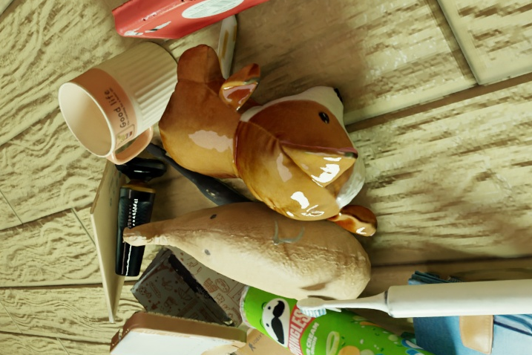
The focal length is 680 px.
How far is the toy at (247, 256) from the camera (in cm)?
62.3
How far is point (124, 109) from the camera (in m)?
0.670
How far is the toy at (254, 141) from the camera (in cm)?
57.3
